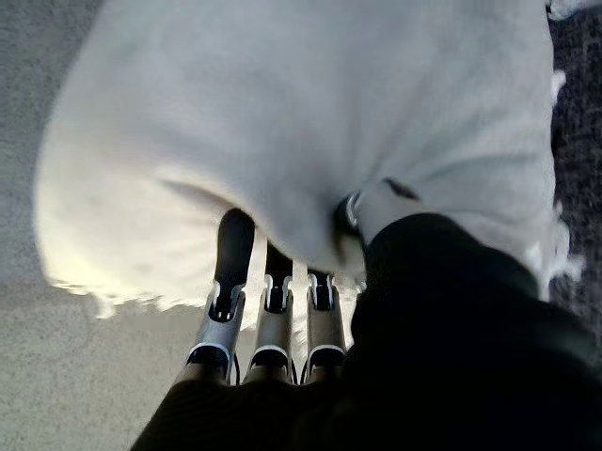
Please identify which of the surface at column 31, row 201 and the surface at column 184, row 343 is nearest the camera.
The surface at column 31, row 201.
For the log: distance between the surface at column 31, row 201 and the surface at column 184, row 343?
7.6 inches.
